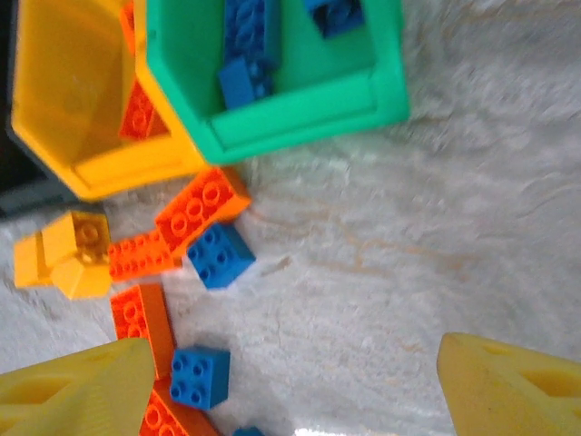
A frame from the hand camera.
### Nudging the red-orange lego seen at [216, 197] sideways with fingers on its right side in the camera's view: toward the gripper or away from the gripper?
Away from the gripper

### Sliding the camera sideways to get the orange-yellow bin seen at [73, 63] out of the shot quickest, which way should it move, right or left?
Right

